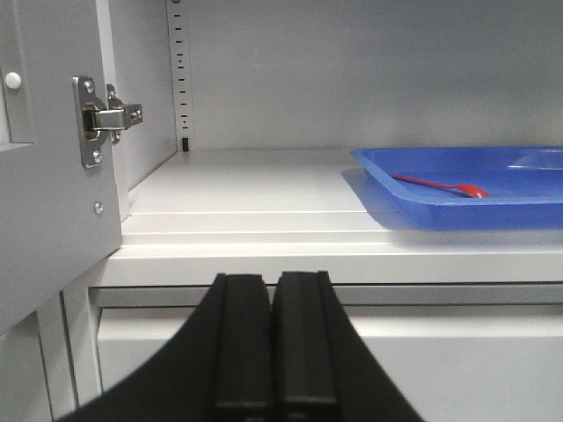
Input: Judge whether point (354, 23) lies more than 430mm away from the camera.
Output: yes
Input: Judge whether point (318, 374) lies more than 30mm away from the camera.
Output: yes
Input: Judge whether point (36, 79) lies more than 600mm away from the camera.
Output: no
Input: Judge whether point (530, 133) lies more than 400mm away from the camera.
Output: yes
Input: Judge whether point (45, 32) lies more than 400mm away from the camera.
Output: no
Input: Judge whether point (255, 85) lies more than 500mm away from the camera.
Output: yes
